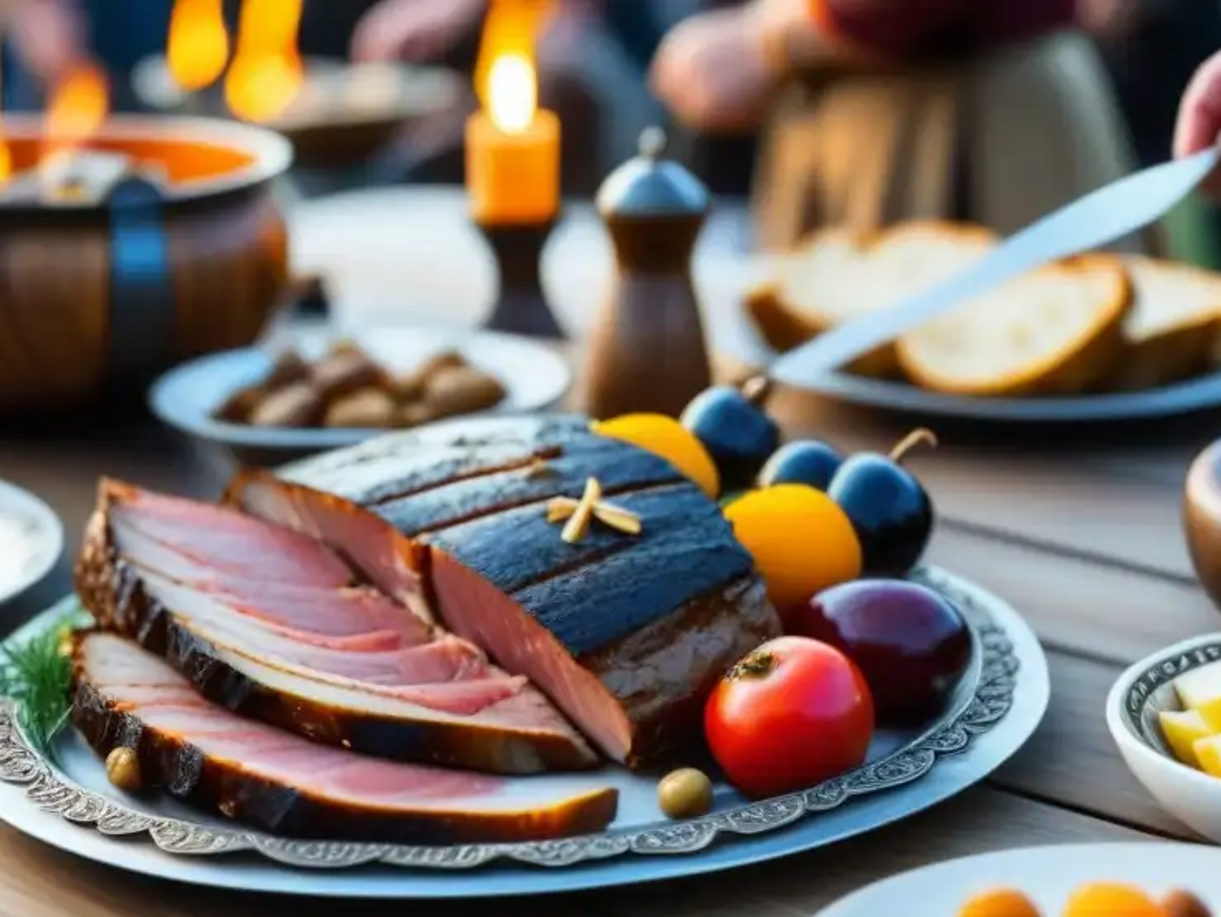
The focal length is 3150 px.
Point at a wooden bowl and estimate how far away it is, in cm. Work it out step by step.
Location: (326, 103)
Edges: (136, 93), (459, 108)
Size in the image = √((459 − 136)² + (108 − 93)²) = 323 px
Physical size ≈ 21.7 cm
Distance = focal length × physical size / size in the image = 3150 × 21.7 / 323 = 211.6 cm
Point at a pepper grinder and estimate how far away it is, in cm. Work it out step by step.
Location: (649, 288)
Edges: (642, 411), (660, 129)
Size in the image = √((660 − 642)² + (411 − 129)²) = 283 px
Physical size ≈ 12.7 cm
Distance = focal length × physical size / size in the image = 3150 × 12.7 / 283 = 141.4 cm
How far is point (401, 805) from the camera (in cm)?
101.1
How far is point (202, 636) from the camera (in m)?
1.09
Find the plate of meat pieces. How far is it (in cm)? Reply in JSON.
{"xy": [482, 677], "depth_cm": 110.3}
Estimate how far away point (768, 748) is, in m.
1.03
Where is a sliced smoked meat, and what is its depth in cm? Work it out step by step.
Location: (535, 580)
Edges: (250, 474), (748, 651)
Size in the image = √((748 − 250)² + (651 − 474)²) = 529 px
Physical size ≈ 18.7 cm
Distance = focal length × physical size / size in the image = 3150 × 18.7 / 529 = 111.4 cm
